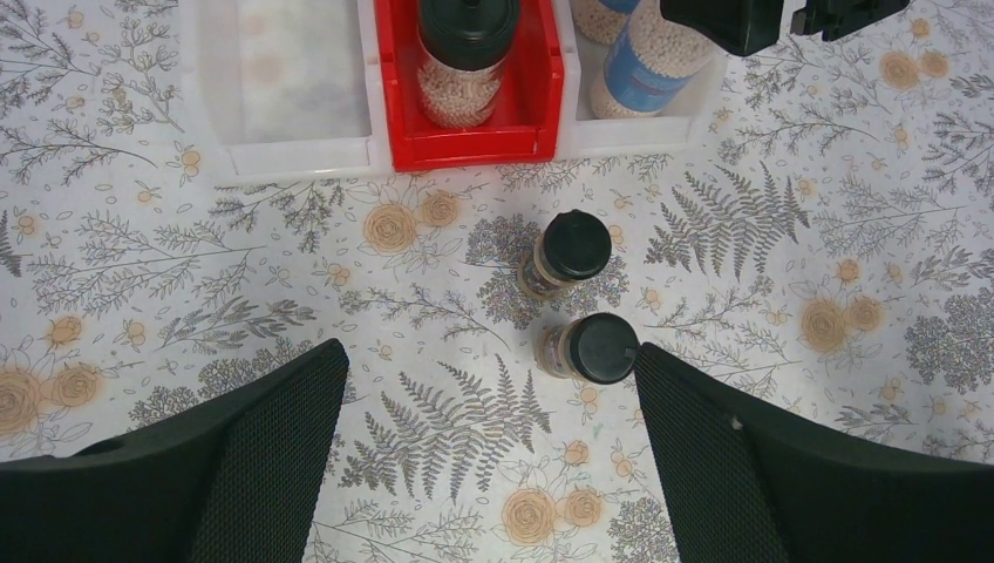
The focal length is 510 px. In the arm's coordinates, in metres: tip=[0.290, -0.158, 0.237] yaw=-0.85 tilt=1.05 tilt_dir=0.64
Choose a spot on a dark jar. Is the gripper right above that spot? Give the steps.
Dark jar: pixel (589, 348)
Going straight down, the gripper lands at: (454, 365)
Gap right in the picture: about 0.070 m
Gap up in the picture: about 0.007 m
Picture right, in the arm's axes = (cos(yaw), sin(yaw)) = (cos(-0.85), sin(-0.85)) = (0.660, -0.751)
Picture up, in the arm's axes = (-sin(yaw), cos(yaw)) = (0.751, 0.660)
Move = gap right * picture right + gap up * picture up = 0.070 * (0.660, -0.751) + 0.007 * (0.751, 0.660) = (0.051, -0.048) m
Goal = tip + move = (0.290, -0.158) + (0.051, -0.048) = (0.341, -0.206) m
Distance to move = sqrt(0.051^2 + (-0.048)^2) = 0.070 m
Lined up (within 0.02 m)? 0.070 >= 0.02, so no
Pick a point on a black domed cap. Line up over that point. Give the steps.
Black domed cap: pixel (467, 26)
Going straight down, the gripper lands at: (454, 365)
Gap right in the picture: about -0.001 m
Gap up in the picture: about 0.195 m
Picture right, in the arm's axes = (cos(yaw), sin(yaw)) = (cos(-0.85), sin(-0.85)) = (0.660, -0.751)
Picture up, in the arm's axes = (-sin(yaw), cos(yaw)) = (0.751, 0.660)
Move = gap right * picture right + gap up * picture up = -0.001 * (0.660, -0.751) + 0.195 * (0.751, 0.660) = (0.146, 0.129) m
Goal = tip + move = (0.290, -0.158) + (0.146, 0.129) = (0.436, -0.029) m
Distance to move = sqrt(0.146^2 + 0.129^2) = 0.195 m
Lined up already (within 0.02 m)? 0.195 >= 0.02, so no
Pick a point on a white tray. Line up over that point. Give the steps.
White tray: pixel (280, 58)
Going straight down, the gripper lands at: (454, 365)
Gap right in the picture: about -0.142 m
Gap up in the picture: about 0.238 m
Picture right, in the arm's axes = (cos(yaw), sin(yaw)) = (cos(-0.85), sin(-0.85)) = (0.660, -0.751)
Picture up, in the arm's axes = (-sin(yaw), cos(yaw)) = (0.751, 0.660)
Move = gap right * picture right + gap up * picture up = -0.142 * (0.660, -0.751) + 0.238 * (0.751, 0.660) = (0.085, 0.264) m
Goal = tip + move = (0.290, -0.158) + (0.085, 0.264) = (0.375, 0.106) m
Distance to move = sqrt(0.085^2 + 0.264^2) = 0.277 m
Lined up already (within 0.02 m)? 0.277 >= 0.02, so no
